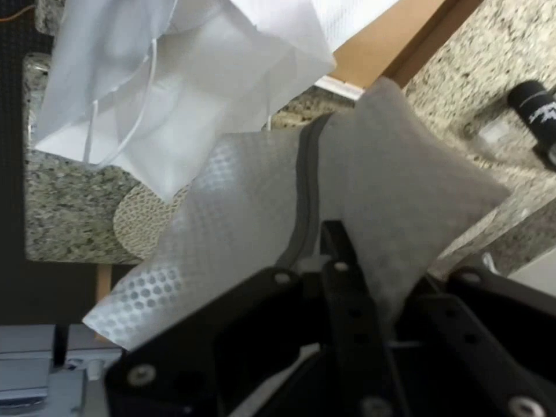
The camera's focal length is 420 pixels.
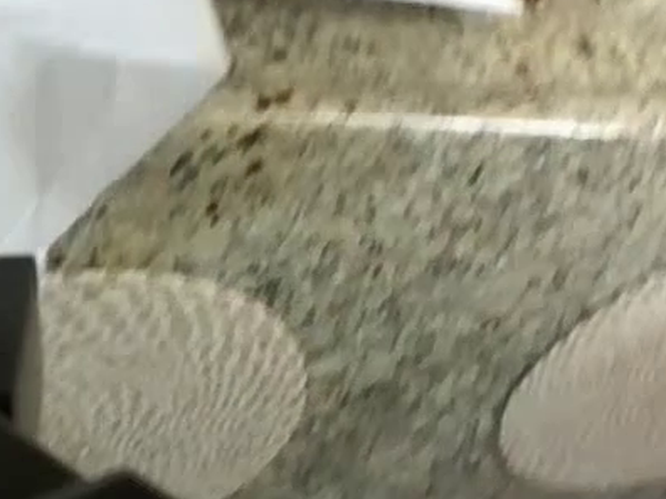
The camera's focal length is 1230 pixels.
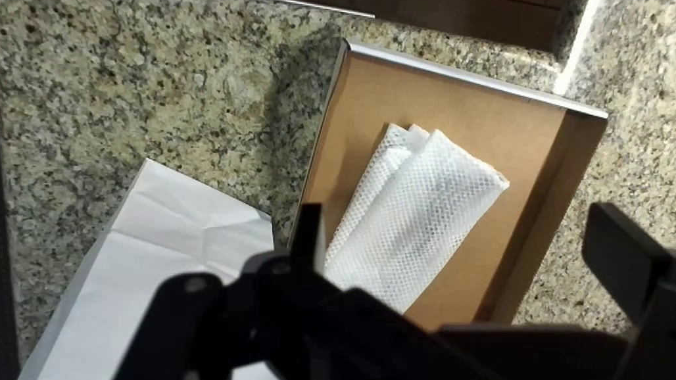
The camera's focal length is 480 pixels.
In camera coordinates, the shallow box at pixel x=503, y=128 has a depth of 56.4 centimetres.
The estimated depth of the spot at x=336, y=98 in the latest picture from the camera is 50.0 centimetres.
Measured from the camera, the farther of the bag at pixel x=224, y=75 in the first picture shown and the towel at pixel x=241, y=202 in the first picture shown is the bag.
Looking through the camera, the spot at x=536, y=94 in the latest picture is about 53.7 centimetres away.
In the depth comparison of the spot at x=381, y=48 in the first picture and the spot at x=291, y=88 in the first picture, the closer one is the spot at x=291, y=88 in the first picture.
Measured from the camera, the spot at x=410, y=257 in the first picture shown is 12.2 centimetres away.
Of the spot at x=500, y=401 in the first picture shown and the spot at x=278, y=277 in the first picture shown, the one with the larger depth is the spot at x=278, y=277 in the first picture shown.
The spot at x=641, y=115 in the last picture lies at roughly 60.5 centimetres from the camera.
